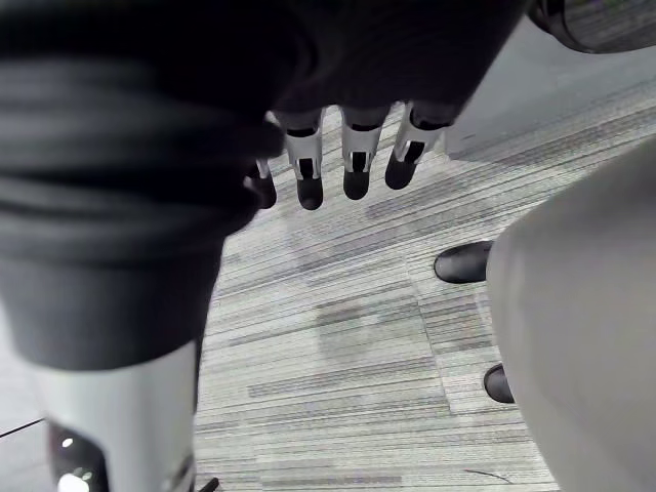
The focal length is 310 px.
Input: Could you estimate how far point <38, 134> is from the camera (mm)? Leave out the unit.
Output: 36
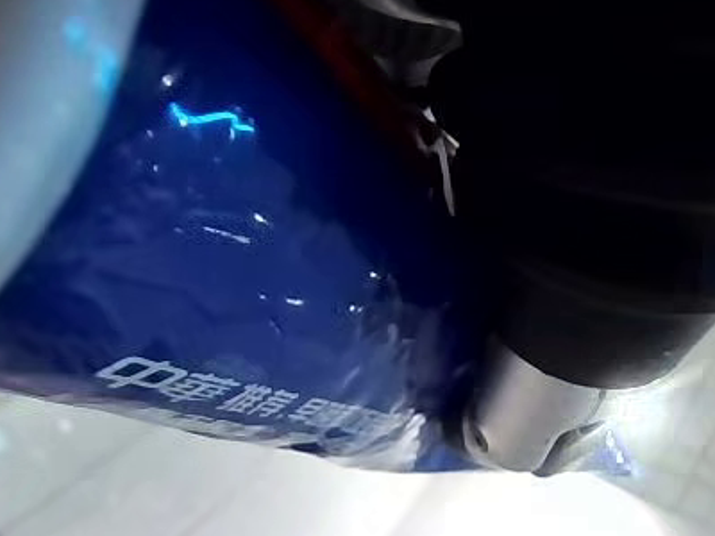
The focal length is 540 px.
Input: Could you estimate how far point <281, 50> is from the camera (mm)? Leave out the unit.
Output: 69
